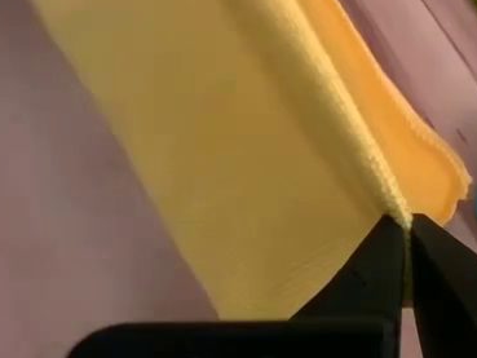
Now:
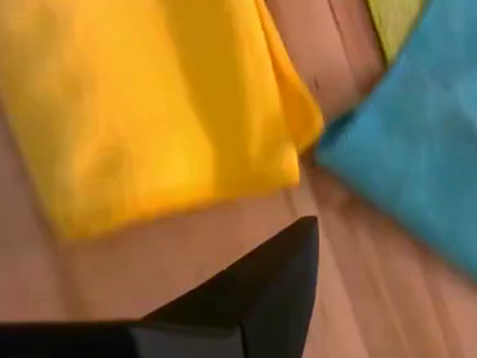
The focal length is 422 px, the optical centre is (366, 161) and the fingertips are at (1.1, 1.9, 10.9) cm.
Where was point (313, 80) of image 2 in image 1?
[457, 134]
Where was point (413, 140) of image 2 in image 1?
out of view
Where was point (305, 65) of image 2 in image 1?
[442, 119]
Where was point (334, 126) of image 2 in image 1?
out of view
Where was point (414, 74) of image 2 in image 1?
out of view
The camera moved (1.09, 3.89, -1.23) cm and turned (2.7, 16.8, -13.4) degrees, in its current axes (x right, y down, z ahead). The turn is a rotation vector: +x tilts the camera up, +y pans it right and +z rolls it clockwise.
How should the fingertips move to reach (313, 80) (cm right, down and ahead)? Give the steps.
In image 1: (457, 134)
Lens distortion: small
Corrected for the turn = (457, 134) rotated by (-2.7, -16.8, 13.4) degrees = (334, 161)
Shift in y = 161 − 80 = 81 px
Pixels from centre = 161 − 161 = 0 px
Depth = (focal length × move down − pixels from centre × move ahead) ÷ shift = (422 × 3.89 − 0 × (-1.23)) ÷ 81 = (1641.58 − 0) ÷ 81 = 1641.58 ÷ 81 = 20.3 cm
Right of the camera = (x − centre x) × depth ÷ focal length = (313 − 366) × 20.3 ÷ 422 = -2.5 cm
Down from the camera = (y − centre y) × depth ÷ focal length = (80 − 161) × 20.3 ÷ 422 = -3.9 cm
From the fingertips = (right, down, depth) − fingertips = (-2.5, -3.9, 20.3) − (1.1, 1.9, 10.9) = (-3.6, -5.8, 9.4) cm
Is that point where the fingertips would close? no
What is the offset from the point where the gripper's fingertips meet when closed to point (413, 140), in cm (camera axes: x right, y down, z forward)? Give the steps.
In image 1: out of view, so can't triangulate
Estimated depth ≈ 20.2 cm
Right of the camera = (x − centre x) × depth ÷ focal length = (413 − 366) × 20.2 ÷ 422 = 2.2 cm
Down from the camera = (y − centre y) × depth ÷ focal length = (140 − 161) × 20.2 ÷ 422 = -1.0 cm
From the fingertips = (right, down, depth) − fingertips = (2.2, -1.0, 20.2) − (1.1, 1.9, 10.9) = (1.1, -2.9, 9.3) cm
Is that point where the fingertips would close? no
